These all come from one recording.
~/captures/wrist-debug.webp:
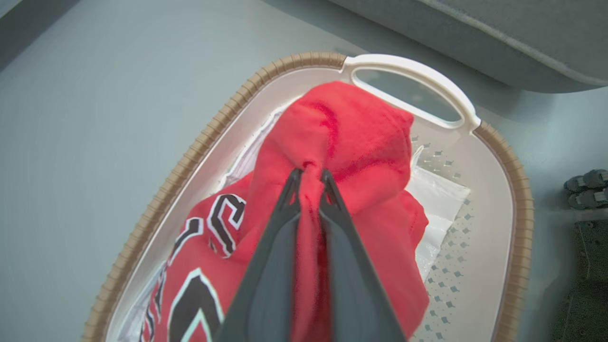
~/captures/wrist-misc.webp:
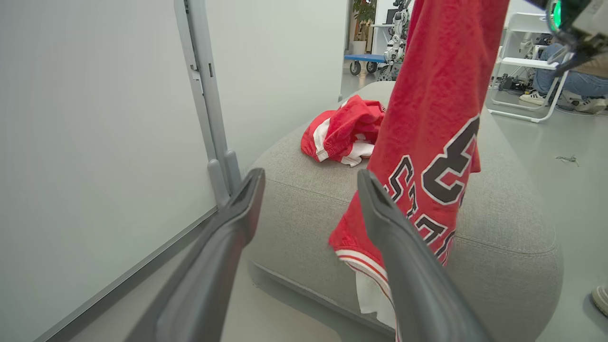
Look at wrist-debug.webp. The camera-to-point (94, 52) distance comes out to 13.0 in.
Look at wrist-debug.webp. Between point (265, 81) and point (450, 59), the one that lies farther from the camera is point (450, 59).
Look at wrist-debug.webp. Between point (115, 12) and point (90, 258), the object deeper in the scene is point (115, 12).
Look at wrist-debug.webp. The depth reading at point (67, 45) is 13.0 in.
